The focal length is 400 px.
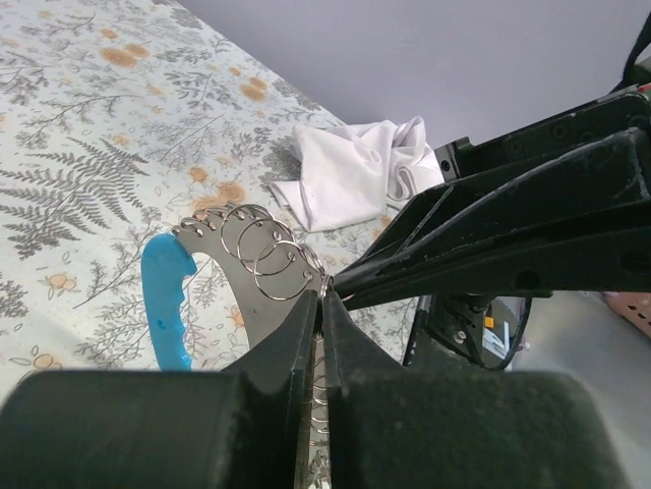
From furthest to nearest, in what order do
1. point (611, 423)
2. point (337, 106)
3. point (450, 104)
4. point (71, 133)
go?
1. point (337, 106)
2. point (450, 104)
3. point (611, 423)
4. point (71, 133)

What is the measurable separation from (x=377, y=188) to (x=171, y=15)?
442mm

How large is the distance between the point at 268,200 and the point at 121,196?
0.492 ft

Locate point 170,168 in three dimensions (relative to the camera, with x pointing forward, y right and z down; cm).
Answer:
(40.0, -16.0, -8.2)

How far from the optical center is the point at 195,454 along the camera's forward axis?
3.0 cm

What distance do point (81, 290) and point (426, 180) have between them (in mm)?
472

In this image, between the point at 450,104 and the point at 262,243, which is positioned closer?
the point at 262,243

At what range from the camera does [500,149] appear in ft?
0.579

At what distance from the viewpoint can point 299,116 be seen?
61.1 centimetres

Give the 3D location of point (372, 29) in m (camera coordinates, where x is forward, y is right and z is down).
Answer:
(0.639, 0.073, -0.359)

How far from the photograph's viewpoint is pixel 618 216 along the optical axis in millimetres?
124

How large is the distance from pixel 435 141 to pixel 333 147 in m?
0.281

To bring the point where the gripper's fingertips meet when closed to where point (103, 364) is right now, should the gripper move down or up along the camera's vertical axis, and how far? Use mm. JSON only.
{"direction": "down", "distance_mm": 55}

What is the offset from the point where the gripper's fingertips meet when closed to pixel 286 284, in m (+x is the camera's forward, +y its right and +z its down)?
(0.005, -0.012, -0.005)

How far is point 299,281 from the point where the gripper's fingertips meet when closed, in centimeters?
1.1

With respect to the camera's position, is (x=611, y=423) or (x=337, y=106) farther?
(x=337, y=106)

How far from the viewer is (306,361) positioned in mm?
87

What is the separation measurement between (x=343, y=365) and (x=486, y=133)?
2.239 feet

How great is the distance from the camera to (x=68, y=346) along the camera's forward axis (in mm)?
249

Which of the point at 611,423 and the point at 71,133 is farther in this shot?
the point at 611,423

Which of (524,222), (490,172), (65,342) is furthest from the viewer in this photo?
(65,342)

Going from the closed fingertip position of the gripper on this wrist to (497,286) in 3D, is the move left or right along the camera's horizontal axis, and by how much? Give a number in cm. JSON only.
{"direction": "right", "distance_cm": 6.7}

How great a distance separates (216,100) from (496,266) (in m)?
0.480

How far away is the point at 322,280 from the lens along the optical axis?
15.5cm

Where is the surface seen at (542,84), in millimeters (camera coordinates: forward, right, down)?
(608, 333, -257)

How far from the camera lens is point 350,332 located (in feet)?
0.338

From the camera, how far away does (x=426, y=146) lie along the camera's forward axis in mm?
676
